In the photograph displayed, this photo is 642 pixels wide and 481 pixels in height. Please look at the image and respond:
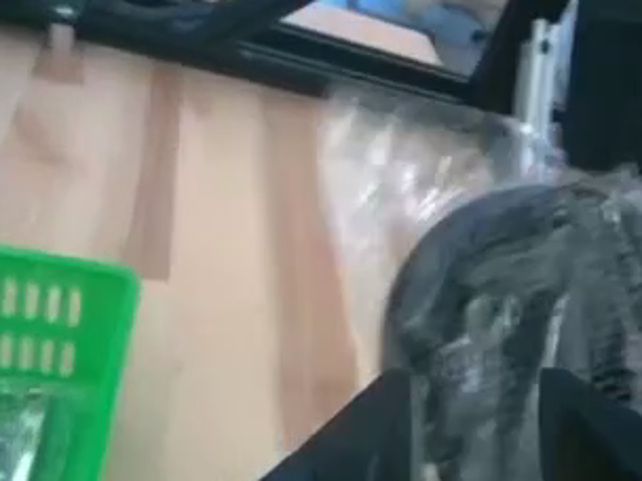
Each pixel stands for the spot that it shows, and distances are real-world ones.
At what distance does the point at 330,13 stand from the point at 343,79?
0.131 metres

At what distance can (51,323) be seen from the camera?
26.4cm

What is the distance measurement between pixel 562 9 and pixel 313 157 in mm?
216

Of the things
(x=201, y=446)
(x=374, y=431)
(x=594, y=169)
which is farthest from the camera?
(x=201, y=446)

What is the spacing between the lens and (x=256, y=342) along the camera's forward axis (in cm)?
32.7

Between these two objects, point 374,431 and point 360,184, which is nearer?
point 374,431

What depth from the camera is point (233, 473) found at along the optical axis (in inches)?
10.71

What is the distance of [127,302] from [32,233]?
117 millimetres

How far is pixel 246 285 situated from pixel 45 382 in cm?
10.9

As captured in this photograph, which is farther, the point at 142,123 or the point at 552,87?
the point at 552,87

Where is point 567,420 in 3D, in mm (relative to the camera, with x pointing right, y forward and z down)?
(32, 85, 24)

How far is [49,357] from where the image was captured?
0.271 metres

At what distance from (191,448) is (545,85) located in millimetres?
369

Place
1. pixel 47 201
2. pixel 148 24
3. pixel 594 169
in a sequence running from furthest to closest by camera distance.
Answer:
pixel 148 24, pixel 47 201, pixel 594 169

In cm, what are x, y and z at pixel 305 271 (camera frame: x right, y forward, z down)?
(-0.7, 37.6, 1.7)

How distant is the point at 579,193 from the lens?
0.141 m

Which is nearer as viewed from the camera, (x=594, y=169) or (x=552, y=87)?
(x=594, y=169)

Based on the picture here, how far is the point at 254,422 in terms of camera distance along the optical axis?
293 mm

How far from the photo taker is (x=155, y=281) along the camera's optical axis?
33.9cm

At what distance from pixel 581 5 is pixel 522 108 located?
1.201ft

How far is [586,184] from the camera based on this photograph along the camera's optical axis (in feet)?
0.466

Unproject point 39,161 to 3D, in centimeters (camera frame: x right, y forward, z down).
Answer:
(-14.4, 38.2, -4.0)

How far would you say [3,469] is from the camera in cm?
23.5
